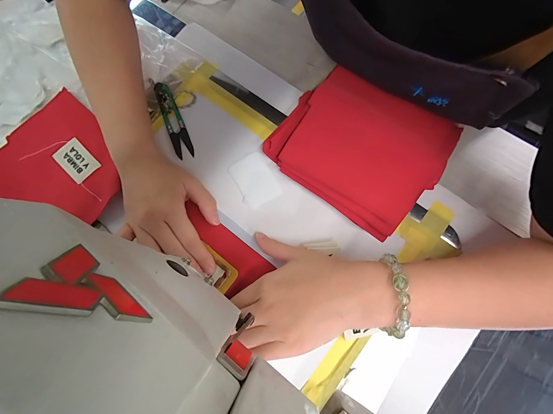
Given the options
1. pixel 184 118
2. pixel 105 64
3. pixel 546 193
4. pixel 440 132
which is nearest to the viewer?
pixel 546 193

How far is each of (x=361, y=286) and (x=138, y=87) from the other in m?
0.313

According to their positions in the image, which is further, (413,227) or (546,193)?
(413,227)

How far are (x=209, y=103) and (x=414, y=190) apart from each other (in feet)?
0.881

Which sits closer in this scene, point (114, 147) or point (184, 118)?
point (114, 147)

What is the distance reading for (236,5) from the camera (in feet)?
1.248

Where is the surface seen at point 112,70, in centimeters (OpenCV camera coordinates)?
(-16.8, -13.9, 26.0)

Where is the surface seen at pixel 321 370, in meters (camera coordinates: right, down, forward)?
(0.045, 0.163, 0.247)

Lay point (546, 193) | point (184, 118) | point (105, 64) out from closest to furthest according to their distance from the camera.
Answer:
point (546, 193) < point (105, 64) < point (184, 118)

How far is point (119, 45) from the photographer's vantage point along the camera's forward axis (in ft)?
0.881

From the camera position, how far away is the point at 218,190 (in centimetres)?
29.1

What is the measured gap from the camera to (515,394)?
22.8cm

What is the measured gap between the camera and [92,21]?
252mm

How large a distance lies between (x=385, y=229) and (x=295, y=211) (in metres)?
0.098

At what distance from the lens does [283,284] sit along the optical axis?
21.9 cm

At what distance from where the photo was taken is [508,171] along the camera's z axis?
296mm

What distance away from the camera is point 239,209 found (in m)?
0.286

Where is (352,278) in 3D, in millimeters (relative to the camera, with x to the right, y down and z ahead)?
(62, 59, 204)

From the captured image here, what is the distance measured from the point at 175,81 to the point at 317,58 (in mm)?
193

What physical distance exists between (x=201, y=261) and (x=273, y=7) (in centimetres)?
38.1

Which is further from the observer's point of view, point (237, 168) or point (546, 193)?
point (237, 168)

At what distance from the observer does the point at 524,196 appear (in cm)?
28.5

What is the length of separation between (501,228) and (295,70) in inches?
12.01
